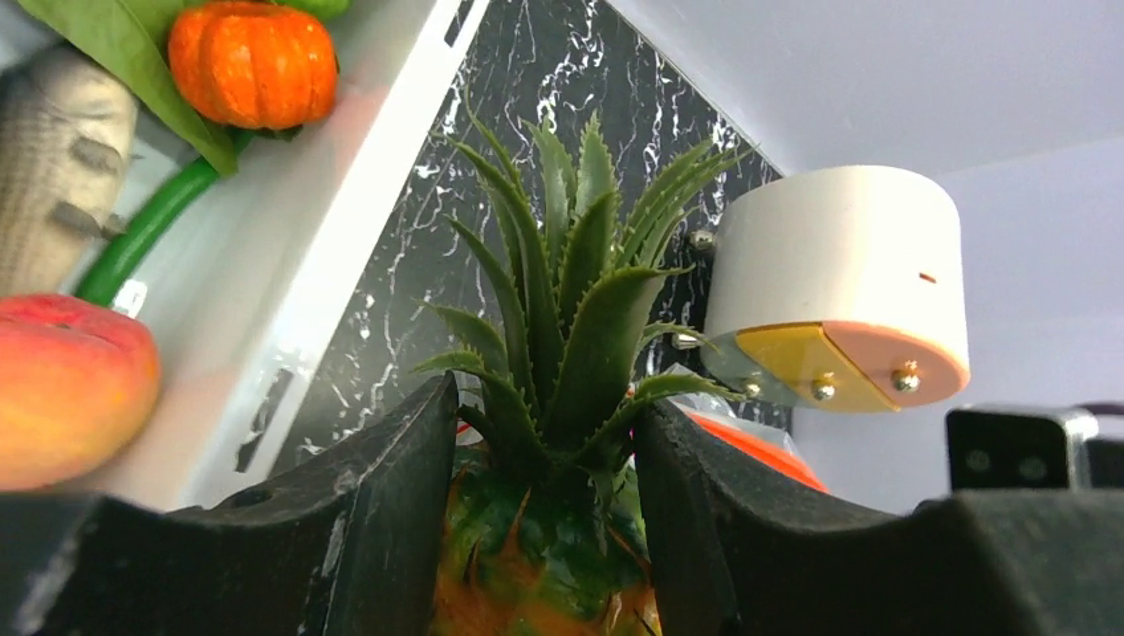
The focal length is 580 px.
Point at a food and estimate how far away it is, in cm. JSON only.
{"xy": [80, 361], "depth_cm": 21.0}
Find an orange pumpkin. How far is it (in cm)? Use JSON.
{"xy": [251, 52], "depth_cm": 26.3}
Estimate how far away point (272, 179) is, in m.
0.32
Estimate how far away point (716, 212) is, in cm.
72.1
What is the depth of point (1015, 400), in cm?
68.6
